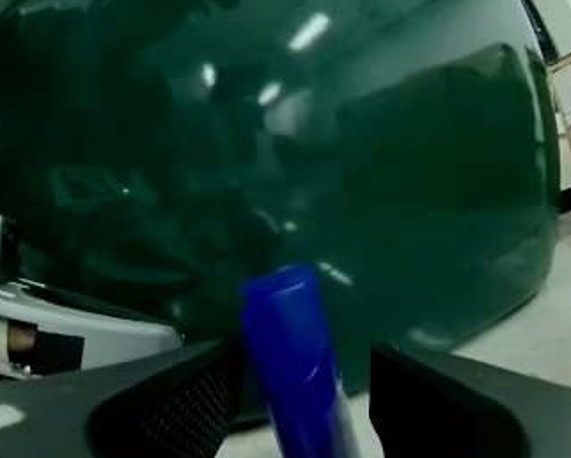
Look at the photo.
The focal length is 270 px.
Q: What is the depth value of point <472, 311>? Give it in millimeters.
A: 286
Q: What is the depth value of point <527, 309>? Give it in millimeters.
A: 294
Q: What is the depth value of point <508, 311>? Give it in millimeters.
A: 302
